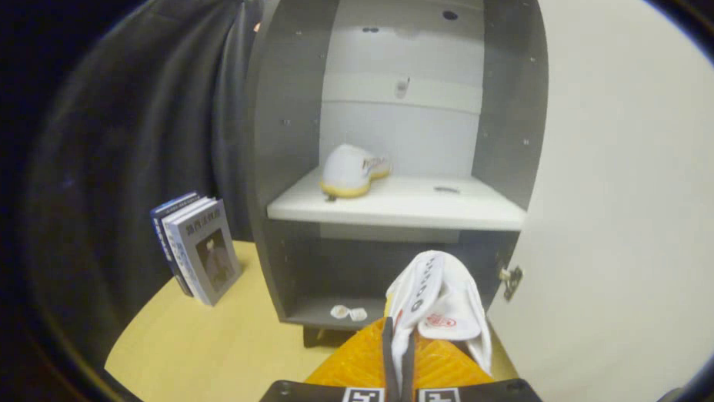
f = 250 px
<question>Let me check the distance from the grey shoe cabinet at pixel (x=288, y=89) to the hinge at pixel (x=509, y=279).</question>
<answer>About 443 mm.</answer>
<question>How much distance separates the camera from the wooden tabletop at pixel (x=211, y=351)?</question>
<answer>About 358 mm.</answer>
<question>In three-dimensional space, how far apart are point (x=536, y=305) and the yellowish sole at pixel (x=348, y=192)?</question>
<answer>About 295 mm.</answer>
<question>What depth does the camera see the hinge at pixel (x=509, y=279) at?</question>
<answer>About 294 mm.</answer>
<question>I'm trying to tell which is farther from the camera, the yellowish sole at pixel (x=348, y=192) or point (x=276, y=340).</question>
<answer>Point (x=276, y=340).</answer>
<question>For this image, determine the depth of point (x=352, y=285).</question>
<answer>About 421 mm.</answer>
<question>From this vantage point, how far off is the grey shoe cabinet at pixel (x=288, y=89)?</question>
<answer>About 319 mm.</answer>
<question>Determine the additional camera distance of point (x=536, y=305) over point (x=573, y=93).</question>
<answer>About 47 mm.</answer>
